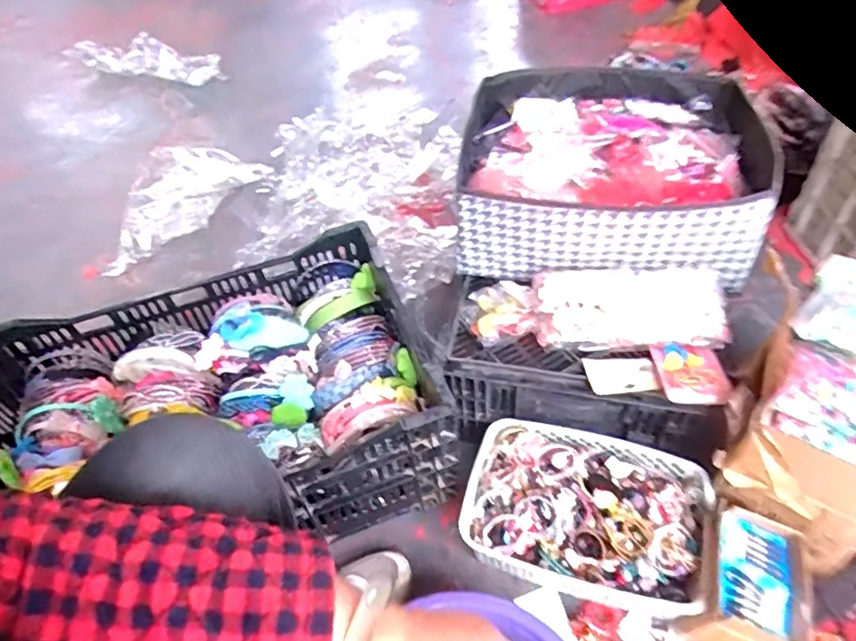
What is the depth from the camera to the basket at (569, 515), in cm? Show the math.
Edge pixels: (468, 478), (715, 539)
Actual span across the view ≈ 33.6 cm
Apparent span = √((715 − 468)² + (539 − 478)²) = 254 px
Focal length ≈ 560 px
Distance from the camera = focal length × actual span / apparent span = 560 × 33.6 / 254 = 74.1 cm
